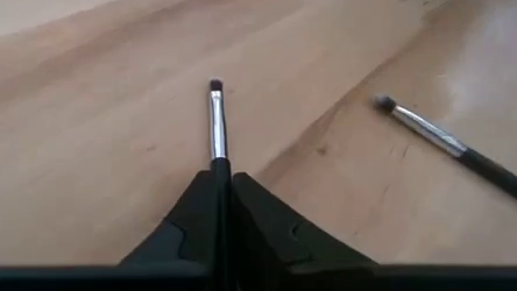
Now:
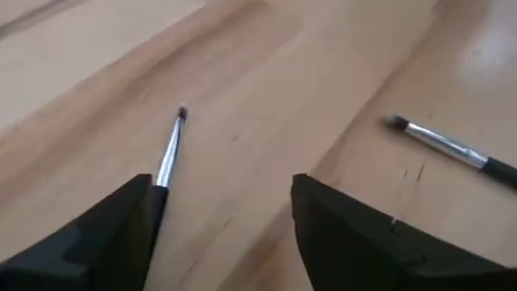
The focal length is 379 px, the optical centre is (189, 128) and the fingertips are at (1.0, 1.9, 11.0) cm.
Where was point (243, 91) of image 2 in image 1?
[242, 50]
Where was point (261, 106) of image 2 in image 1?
[258, 66]
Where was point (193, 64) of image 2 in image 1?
[196, 18]
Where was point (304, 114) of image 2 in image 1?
[299, 81]
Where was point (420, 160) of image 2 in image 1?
[405, 140]
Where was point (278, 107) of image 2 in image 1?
[275, 71]
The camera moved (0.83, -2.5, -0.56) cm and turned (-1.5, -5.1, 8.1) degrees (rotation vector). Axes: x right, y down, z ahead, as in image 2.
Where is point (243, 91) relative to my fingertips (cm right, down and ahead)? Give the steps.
Same point in image 1: (242, 50)
Lens distortion: small
Without the rotation = (242, 50) rotated by (1.5, 5.1, -8.1) degrees = (265, 29)
Parallax in y = 29 − 91 = -62 px
Pixels from centre = 29 − 128 = -99 px
Depth = (focal length × move down − pixels from centre × move ahead) ÷ parallax = (379 × (-2.5) − (-99) × (-0.56)) ÷ (-62) = (-947.5 − 55.44) ÷ (-62) = -1002.94 ÷ (-62) = 16.2 cm
Right of the camera = (x − centre x) × depth ÷ focal length = (243 − 189) × 16.2 ÷ 379 = 2.3 cm
Down from the camera = (y − centre y) × depth ÷ focal length = (91 − 128) × 16.2 ÷ 379 = -1.6 cm
From the fingertips = (right, down, depth) − fingertips = (2.3, -1.6, 16.2) − (1.0, 1.9, 11.0) = (1.3, -3.5, 5.2) cm
Between the fingers? no
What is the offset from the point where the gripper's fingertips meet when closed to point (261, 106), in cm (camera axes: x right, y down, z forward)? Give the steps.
Same point in image 1: (258, 66)
Lens distortion: small
Without the rotation = (258, 66) rotated by (1.5, 5.1, -8.1) degrees = (283, 43)
Parallax in y = 43 − 106 = -63 px
Pixels from centre = 43 − 128 = -85 px
Depth = (focal length × move down − pixels from centre × move ahead) ÷ parallax = (379 × (-2.5) − (-85) × (-0.56)) ÷ (-63) = (-947.5 − 47.6) ÷ (-63) = -995.1 ÷ (-63) = 15.8 cm
Right of the camera = (x − centre x) × depth ÷ focal length = (261 − 189) × 15.8 ÷ 379 = 3.0 cm
Down from the camera = (y − centre y) × depth ÷ focal length = (106 − 128) × 15.8 ÷ 379 = -0.9 cm
From the fingertips = (right, down, depth) − fingertips = (3.0, -0.9, 15.8) − (1.0, 1.9, 11.0) = (2.0, -2.8, 4.8) cm
Between the fingers? no
